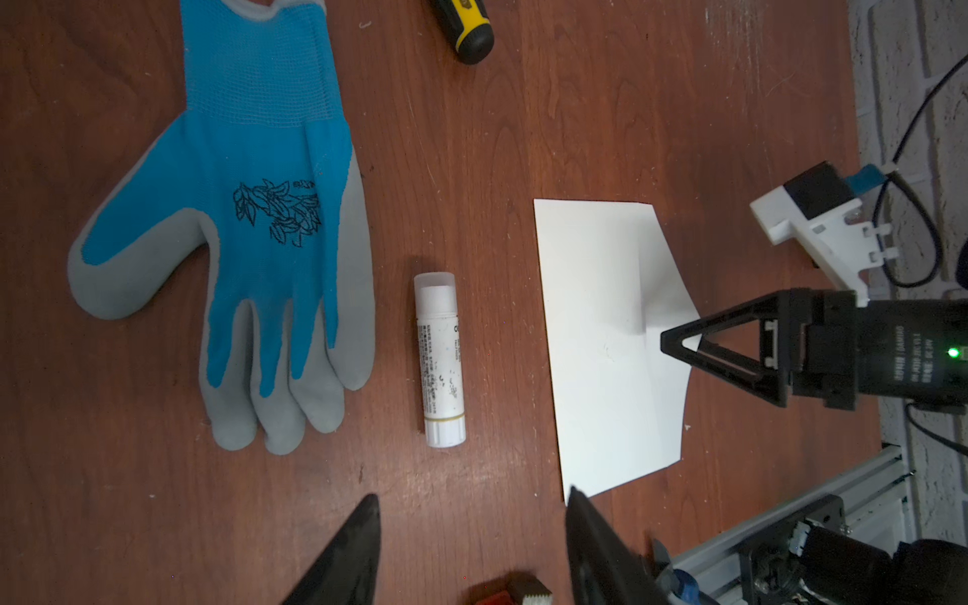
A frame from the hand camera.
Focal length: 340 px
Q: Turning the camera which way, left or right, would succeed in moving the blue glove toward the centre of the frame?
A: Left
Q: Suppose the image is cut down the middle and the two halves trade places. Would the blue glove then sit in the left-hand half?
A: No
